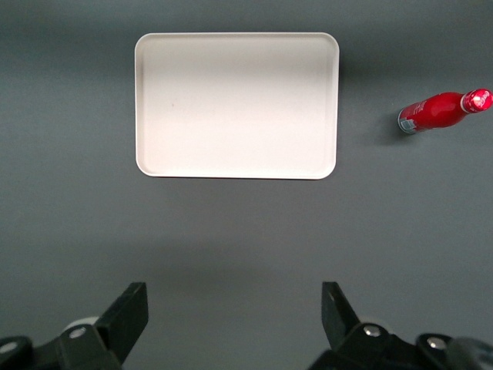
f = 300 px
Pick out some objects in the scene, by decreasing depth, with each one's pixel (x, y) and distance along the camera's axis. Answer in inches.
white rectangular tray: [208, 105]; 21.9 in
red bottle: [444, 109]; 16.4 in

